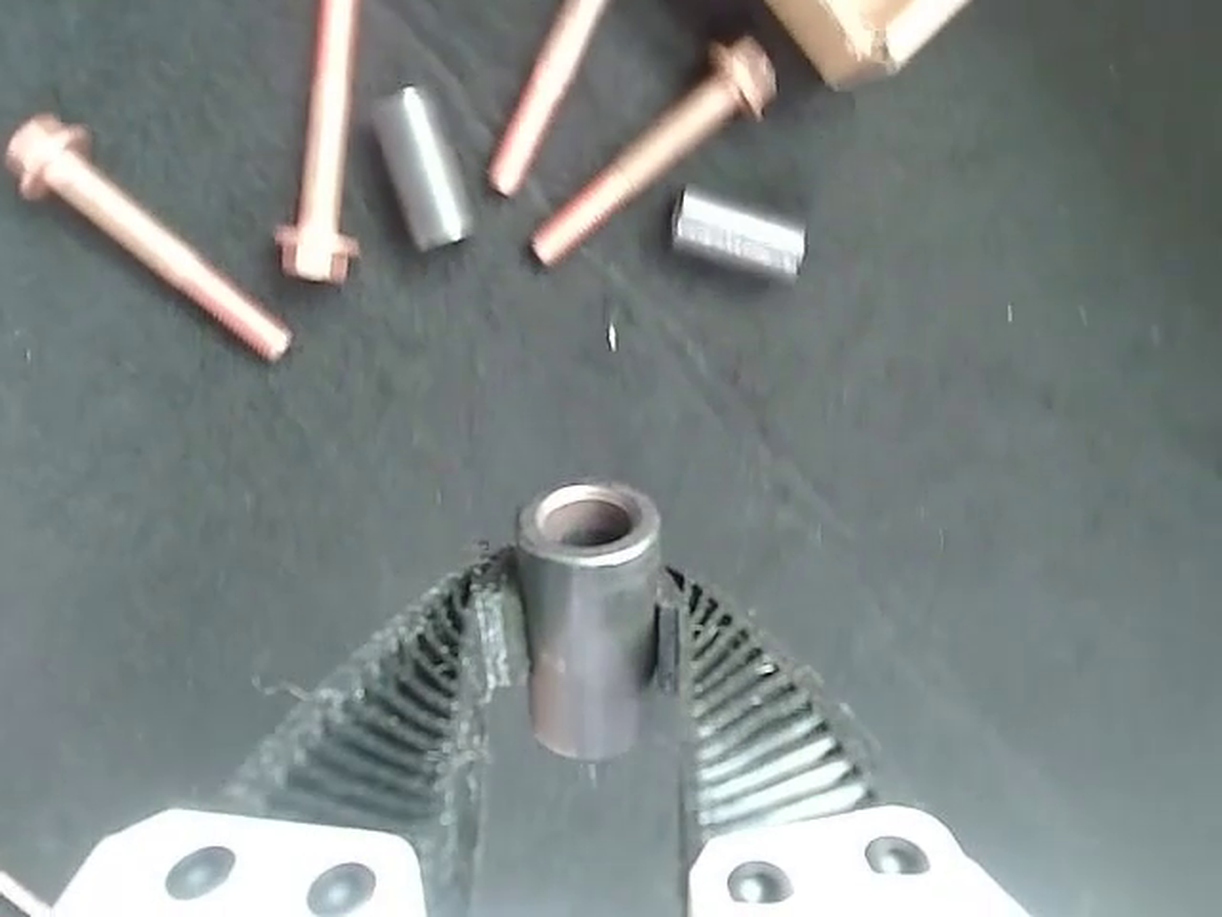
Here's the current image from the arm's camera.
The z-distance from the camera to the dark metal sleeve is 114 mm.
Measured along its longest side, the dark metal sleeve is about 40 mm.
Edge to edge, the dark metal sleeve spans 18 mm.
